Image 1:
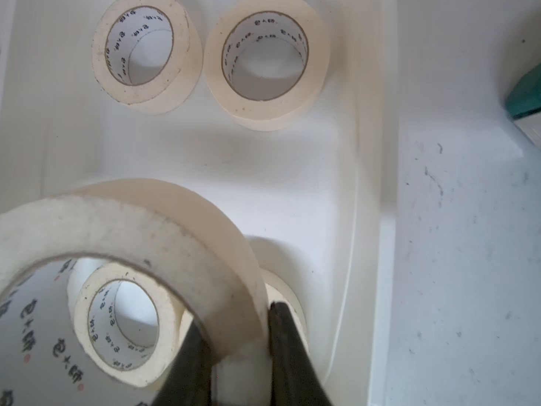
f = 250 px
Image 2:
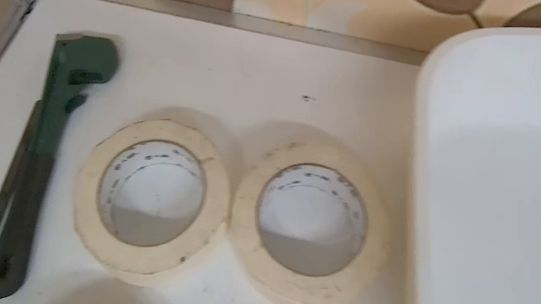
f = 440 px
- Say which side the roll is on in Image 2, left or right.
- left
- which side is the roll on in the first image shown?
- left
